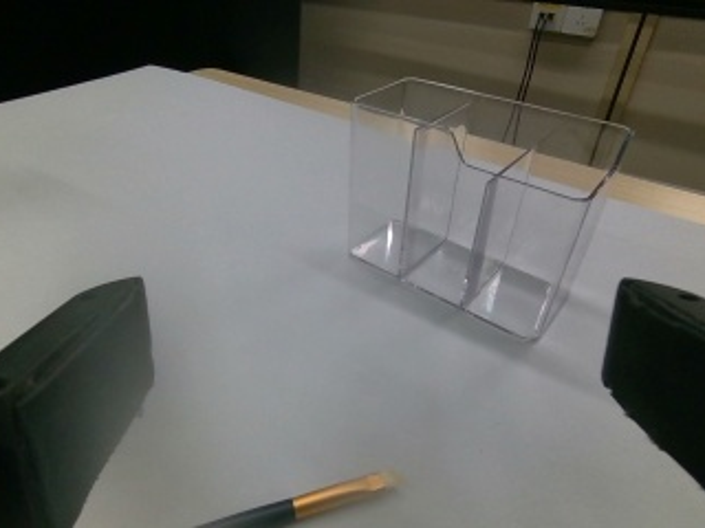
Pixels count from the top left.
Operator: How far into the scene is the spot at (353, 216), counting from the camera (centimeters)? Tell me briefly.
Robot: Roughly 29.2 cm.
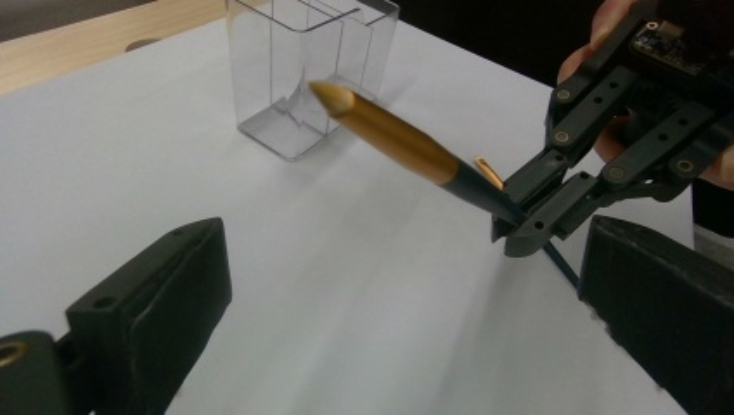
Operator: How far into the scene is the spot at (712, 92), counting from the camera (centimeters)? Tell me briefly.
Robot: Roughly 13.9 cm.
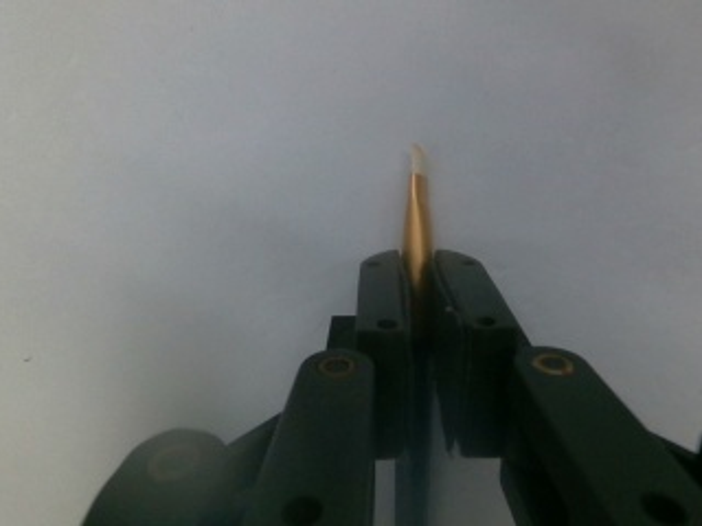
Operator: How far into the scene is the spot at (312, 66), counting from the camera (centimeters)? Tell me briefly.
Robot: Roughly 10.9 cm.
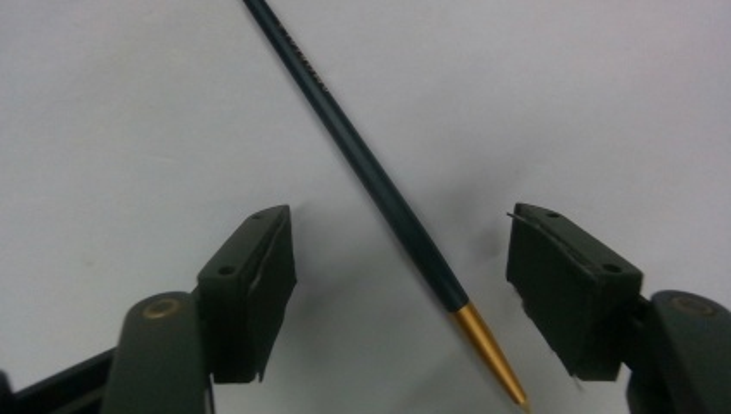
Operator: How far into the scene is the spot at (295, 238), counting from the camera (centimeters)? Tell me briefly.
Robot: Roughly 11.7 cm.
